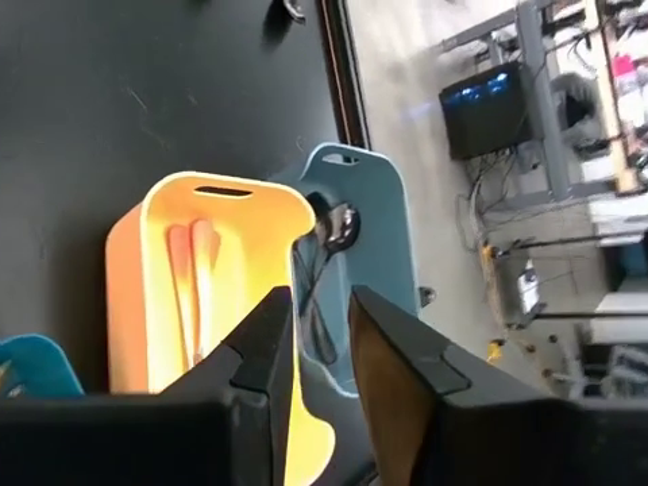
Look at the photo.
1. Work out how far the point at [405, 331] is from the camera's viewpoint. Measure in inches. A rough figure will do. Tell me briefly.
3 inches or so.
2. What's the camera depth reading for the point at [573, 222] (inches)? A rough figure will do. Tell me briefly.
I'd estimate 150 inches.
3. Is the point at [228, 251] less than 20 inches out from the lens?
yes
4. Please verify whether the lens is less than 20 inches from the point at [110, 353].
yes
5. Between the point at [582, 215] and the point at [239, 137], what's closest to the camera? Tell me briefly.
That would be the point at [239, 137].
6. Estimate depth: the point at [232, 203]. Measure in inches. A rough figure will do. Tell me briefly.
Estimated at 12 inches.
